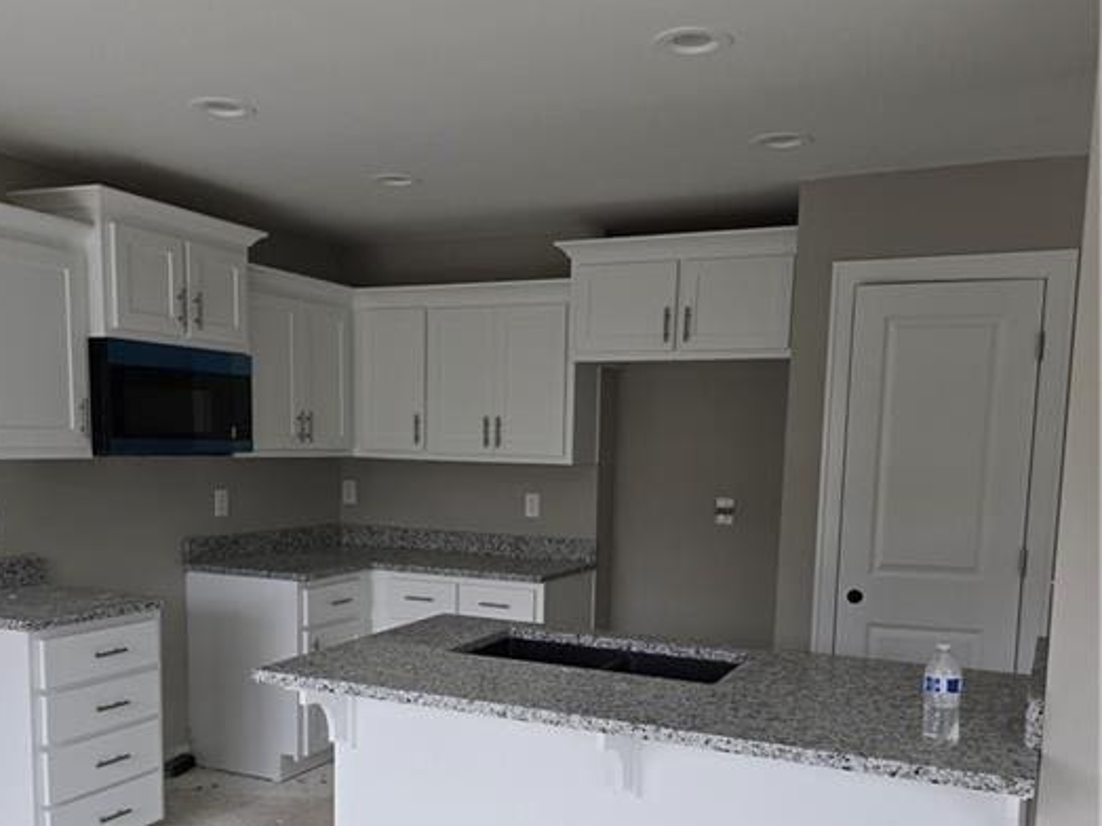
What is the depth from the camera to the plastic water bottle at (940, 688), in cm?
214.5
